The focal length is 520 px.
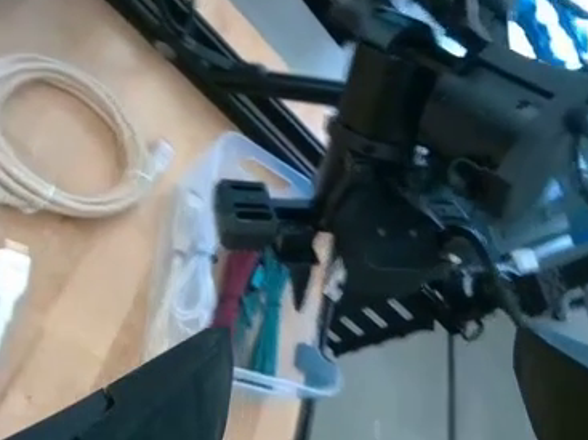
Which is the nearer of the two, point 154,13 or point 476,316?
point 154,13

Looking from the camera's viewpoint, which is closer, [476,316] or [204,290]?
[204,290]

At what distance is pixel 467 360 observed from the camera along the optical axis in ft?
8.459

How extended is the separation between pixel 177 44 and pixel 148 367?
48.8 centimetres

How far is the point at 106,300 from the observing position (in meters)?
0.373

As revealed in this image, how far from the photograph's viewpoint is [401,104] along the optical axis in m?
0.279

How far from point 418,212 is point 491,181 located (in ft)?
0.210

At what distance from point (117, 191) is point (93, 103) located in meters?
0.080

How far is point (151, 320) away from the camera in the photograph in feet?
1.287

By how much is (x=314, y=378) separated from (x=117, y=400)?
1.447 ft

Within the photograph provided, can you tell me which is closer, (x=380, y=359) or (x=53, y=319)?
(x=53, y=319)

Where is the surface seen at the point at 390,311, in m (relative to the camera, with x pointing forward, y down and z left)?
(0.718, 0.129, -0.136)

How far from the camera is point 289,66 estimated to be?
720 mm

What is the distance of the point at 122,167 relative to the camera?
0.436 m

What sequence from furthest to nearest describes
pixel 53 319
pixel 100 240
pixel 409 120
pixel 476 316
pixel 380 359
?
pixel 380 359 > pixel 476 316 > pixel 100 240 > pixel 53 319 > pixel 409 120

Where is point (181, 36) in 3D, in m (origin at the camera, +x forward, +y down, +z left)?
(0.527, -0.180, 0.109)

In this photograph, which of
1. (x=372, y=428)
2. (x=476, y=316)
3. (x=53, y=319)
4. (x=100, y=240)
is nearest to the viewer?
(x=53, y=319)

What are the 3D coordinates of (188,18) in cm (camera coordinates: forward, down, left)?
(54.6, -20.5, 10.7)

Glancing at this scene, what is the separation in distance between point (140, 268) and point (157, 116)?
6.20 inches

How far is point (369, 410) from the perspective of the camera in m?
1.855

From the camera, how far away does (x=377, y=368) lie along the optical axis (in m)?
1.997

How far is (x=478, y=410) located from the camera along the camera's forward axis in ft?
8.018

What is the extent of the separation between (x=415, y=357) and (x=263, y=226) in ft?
6.899
